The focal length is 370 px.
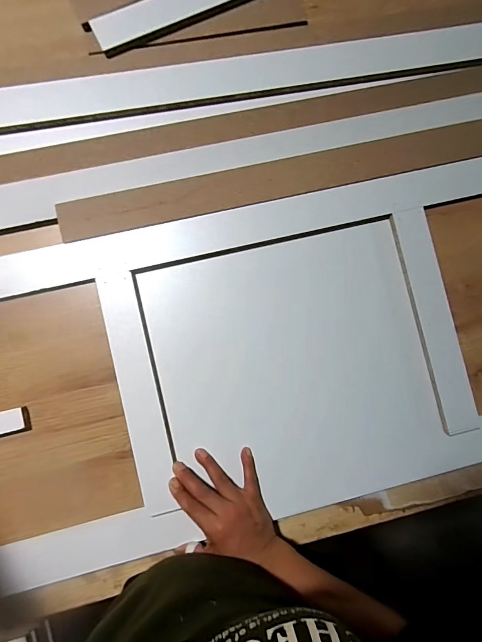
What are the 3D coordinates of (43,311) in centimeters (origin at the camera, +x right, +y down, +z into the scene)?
(-25.1, -1.2, 47.4)

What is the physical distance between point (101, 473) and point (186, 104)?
0.486 meters

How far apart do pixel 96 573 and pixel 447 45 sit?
834 mm

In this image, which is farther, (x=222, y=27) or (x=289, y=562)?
(x=222, y=27)

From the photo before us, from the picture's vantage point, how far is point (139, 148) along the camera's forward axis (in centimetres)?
47.8

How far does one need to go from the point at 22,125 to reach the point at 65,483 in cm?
45.3

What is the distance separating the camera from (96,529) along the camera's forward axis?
474 mm

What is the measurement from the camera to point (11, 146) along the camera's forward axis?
1.550 ft

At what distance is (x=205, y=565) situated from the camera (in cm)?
40.4

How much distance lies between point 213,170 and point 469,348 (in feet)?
1.363

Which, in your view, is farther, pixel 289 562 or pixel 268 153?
pixel 268 153

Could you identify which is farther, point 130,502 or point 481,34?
point 481,34

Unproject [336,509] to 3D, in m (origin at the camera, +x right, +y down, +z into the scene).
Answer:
(0.128, 0.252, 0.487)

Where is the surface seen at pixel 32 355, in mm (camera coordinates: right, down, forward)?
(-264, 43, 473)

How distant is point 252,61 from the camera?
49.1 centimetres

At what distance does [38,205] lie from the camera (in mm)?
474

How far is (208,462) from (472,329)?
391 millimetres

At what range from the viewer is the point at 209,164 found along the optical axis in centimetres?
47.3

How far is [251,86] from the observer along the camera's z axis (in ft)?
1.599

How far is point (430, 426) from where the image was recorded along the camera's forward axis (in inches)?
19.26

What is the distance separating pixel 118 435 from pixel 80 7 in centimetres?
55.6
